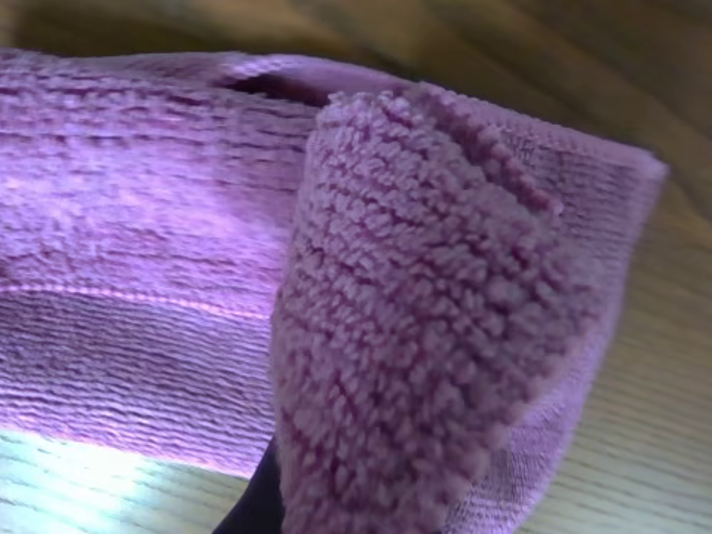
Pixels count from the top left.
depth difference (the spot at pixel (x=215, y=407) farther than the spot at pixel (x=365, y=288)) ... 4.9 centimeters
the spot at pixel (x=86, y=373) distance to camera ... 11.9 centimeters
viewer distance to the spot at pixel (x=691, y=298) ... 16.2 centimeters
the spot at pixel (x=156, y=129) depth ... 10.1 centimeters
